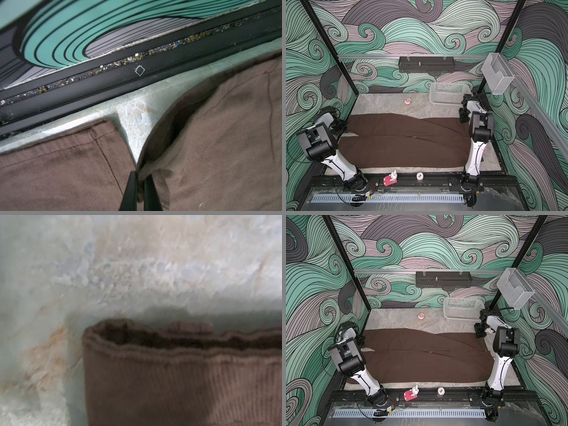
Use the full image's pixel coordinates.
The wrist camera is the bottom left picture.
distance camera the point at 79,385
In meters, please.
0.097
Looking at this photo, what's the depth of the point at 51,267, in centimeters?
7.6
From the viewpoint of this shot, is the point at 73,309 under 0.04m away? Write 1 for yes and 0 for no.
0
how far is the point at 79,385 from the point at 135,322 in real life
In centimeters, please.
3.8
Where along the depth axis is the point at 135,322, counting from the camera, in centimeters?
8.2
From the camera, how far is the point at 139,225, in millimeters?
69
